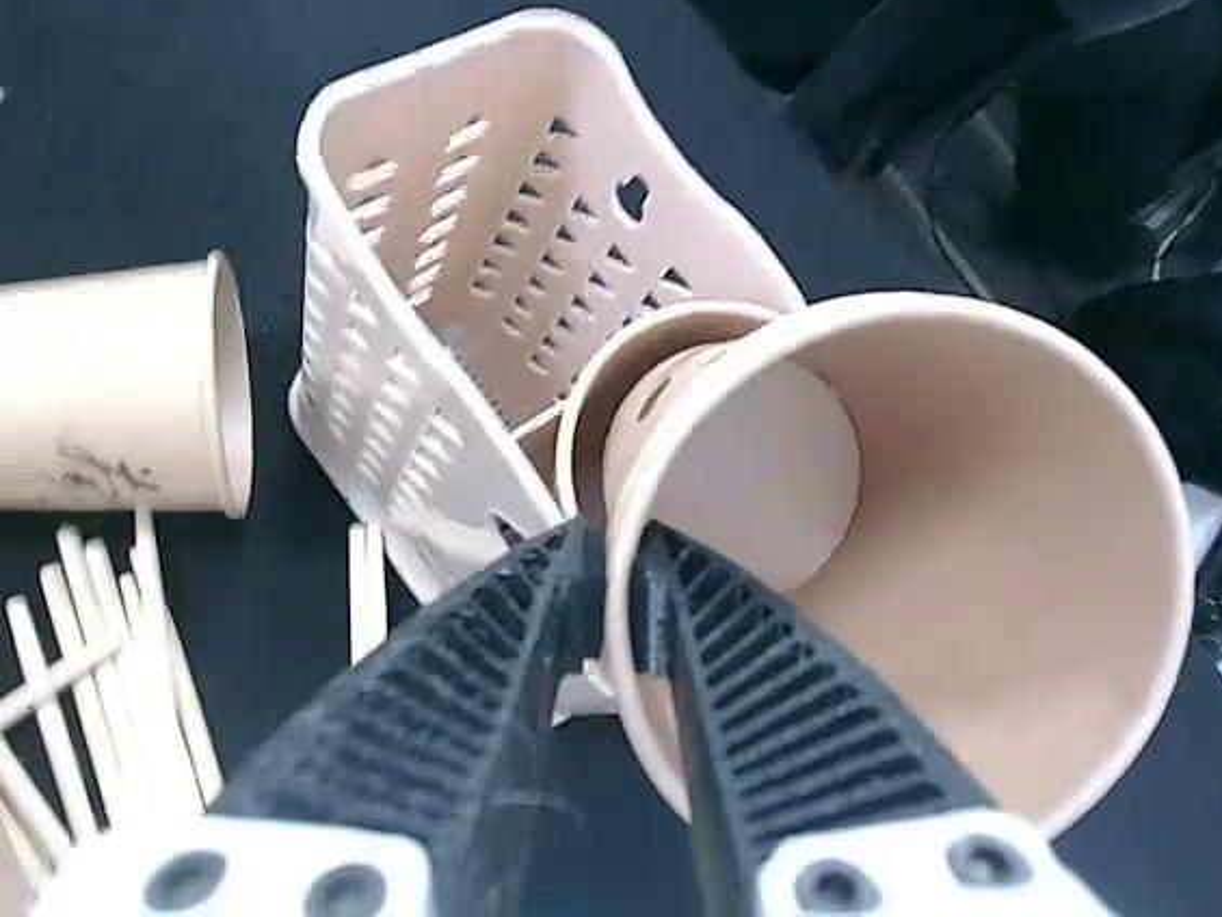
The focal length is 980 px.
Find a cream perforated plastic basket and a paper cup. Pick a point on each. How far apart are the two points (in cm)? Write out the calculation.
Cream perforated plastic basket: at (507, 208), depth ~ 27.7 cm
Paper cup: at (126, 366), depth ~ 23.8 cm
Offset across the image ~ 9.6 cm
Depth offset = 27.7 - 23.8 = 3.9 cm
Distance = sqrt(offset across the image**2 + depth offset**2) = sqrt(9.6**2 + 3.9**2) = 10.4 cm
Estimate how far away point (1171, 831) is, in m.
0.389
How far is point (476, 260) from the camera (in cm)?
29.9
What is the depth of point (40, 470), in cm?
24.7
